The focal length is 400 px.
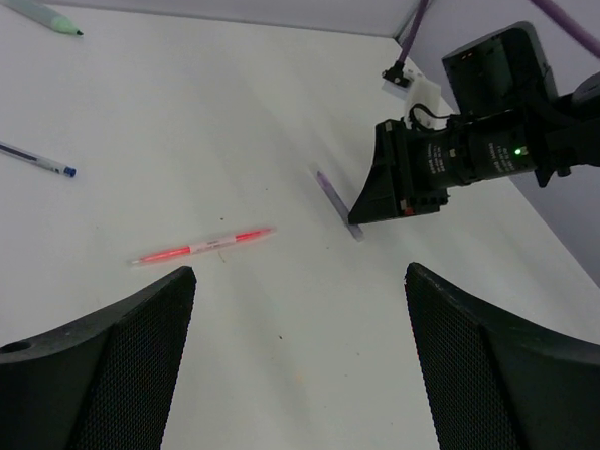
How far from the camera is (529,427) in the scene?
0.221ft

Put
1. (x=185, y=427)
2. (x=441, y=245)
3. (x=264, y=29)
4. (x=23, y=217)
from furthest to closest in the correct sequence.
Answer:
(x=264, y=29) > (x=441, y=245) > (x=23, y=217) > (x=185, y=427)

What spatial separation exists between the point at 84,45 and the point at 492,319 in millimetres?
549

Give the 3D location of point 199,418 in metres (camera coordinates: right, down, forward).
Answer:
(-0.078, 0.151, 0.306)

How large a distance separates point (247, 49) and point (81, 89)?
26.5 cm

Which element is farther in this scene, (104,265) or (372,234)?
(372,234)

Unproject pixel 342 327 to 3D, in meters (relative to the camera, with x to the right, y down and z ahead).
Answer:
(0.044, 0.105, 0.402)

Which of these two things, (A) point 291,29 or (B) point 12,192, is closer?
(B) point 12,192

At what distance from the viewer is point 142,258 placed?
1.174 ft

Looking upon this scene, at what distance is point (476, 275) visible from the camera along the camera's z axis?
0.530 metres

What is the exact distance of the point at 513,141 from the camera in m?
0.316

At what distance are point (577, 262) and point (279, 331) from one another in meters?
0.565

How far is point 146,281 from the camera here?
1.143ft

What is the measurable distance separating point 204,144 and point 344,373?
0.297 metres

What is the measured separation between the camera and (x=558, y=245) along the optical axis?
659 mm

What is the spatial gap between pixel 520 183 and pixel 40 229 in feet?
2.594

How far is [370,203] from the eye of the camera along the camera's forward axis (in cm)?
43.3

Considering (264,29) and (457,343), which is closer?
(457,343)

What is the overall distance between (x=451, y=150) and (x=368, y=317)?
0.623ft

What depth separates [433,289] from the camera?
11.6cm

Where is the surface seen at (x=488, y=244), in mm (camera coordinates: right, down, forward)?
(279, 28, 580)

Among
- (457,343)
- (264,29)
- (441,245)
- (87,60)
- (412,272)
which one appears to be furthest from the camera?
(264,29)

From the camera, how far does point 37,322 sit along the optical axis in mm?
297
